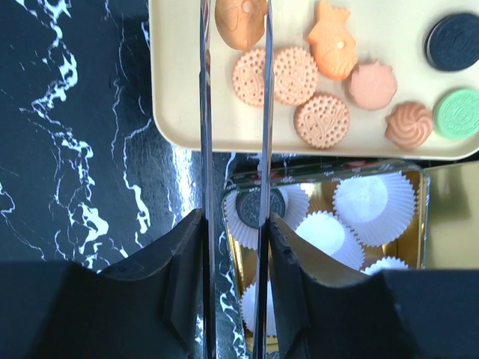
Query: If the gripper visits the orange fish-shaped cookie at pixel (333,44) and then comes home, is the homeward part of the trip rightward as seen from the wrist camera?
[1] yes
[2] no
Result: [2]
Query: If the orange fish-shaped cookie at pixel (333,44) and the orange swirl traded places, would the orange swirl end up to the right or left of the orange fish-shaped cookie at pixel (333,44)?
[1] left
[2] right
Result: [1]
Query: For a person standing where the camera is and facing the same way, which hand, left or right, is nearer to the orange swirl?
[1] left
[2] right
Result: [2]
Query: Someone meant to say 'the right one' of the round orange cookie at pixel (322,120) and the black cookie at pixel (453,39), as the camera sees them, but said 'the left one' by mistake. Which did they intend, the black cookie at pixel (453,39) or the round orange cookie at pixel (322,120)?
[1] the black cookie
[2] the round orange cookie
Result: [1]
